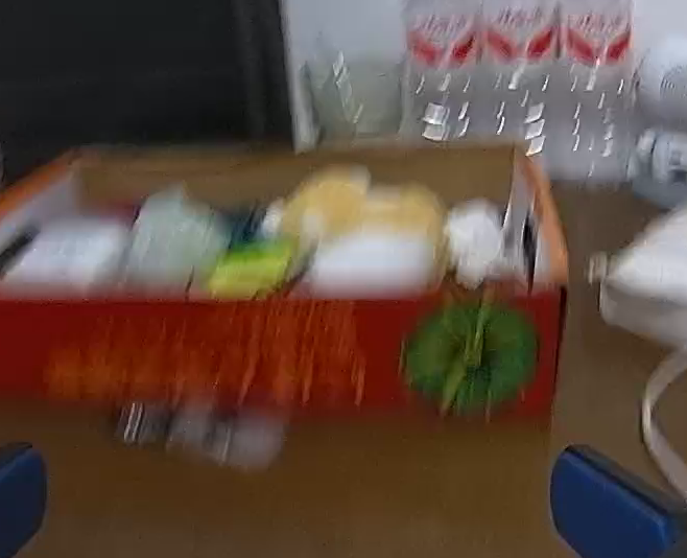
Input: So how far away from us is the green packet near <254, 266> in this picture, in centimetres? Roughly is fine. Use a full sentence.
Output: The camera is separated from the green packet near <254, 266> by 46 cm.
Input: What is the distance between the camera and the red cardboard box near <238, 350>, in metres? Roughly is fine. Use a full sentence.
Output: The z-distance from the camera to the red cardboard box near <238, 350> is 0.33 m.
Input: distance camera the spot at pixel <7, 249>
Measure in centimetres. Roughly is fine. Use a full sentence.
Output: The spot at pixel <7, 249> lies at roughly 46 cm from the camera.
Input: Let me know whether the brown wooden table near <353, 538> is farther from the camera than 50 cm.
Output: No
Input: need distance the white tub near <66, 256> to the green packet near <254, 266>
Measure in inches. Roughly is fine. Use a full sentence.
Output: The vector from the white tub near <66, 256> to the green packet near <254, 266> has a length of 4 in.
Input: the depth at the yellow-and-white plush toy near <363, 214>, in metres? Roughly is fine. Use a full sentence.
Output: The estimated depth of the yellow-and-white plush toy near <363, 214> from the camera is 0.43 m.
